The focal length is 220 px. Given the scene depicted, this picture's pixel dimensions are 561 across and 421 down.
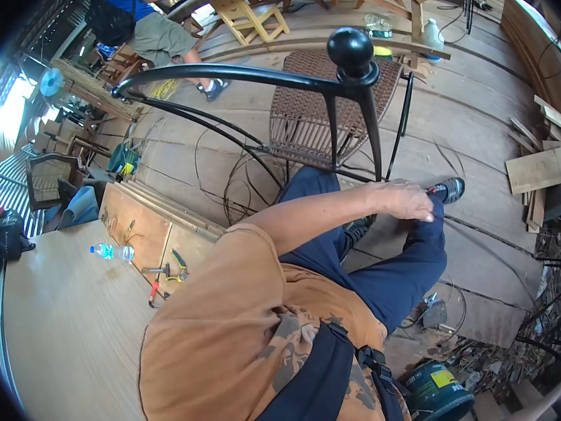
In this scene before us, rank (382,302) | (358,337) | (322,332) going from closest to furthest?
(322,332)
(358,337)
(382,302)

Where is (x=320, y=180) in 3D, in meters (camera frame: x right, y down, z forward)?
(0.097, -0.072, 0.509)

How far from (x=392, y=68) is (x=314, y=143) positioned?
33.5 centimetres

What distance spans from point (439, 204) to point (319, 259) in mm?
560

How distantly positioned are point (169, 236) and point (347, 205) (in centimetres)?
82.0

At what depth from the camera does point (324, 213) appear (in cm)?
31.1

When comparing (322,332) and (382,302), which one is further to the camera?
(382,302)

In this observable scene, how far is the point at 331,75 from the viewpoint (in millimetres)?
529

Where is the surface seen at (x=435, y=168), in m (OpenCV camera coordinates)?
(0.684, -0.192, 0.763)

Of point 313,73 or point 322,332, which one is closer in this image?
point 322,332

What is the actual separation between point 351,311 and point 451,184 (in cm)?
73.6

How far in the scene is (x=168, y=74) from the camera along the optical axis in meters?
0.145

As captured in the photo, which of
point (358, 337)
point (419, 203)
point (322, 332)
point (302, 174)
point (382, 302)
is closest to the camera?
point (322, 332)

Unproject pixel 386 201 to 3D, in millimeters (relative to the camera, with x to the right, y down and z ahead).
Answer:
(170, -15, 315)

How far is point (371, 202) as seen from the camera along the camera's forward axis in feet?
1.026

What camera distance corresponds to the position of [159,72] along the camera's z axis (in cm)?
14.5

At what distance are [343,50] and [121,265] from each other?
126.3 centimetres

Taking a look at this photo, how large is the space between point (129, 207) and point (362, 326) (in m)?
1.301

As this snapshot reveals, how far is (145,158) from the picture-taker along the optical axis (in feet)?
5.637

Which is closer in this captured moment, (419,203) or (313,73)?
(419,203)

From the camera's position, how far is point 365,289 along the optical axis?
1.432 ft

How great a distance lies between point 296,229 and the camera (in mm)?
314

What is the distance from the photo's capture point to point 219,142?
1277mm
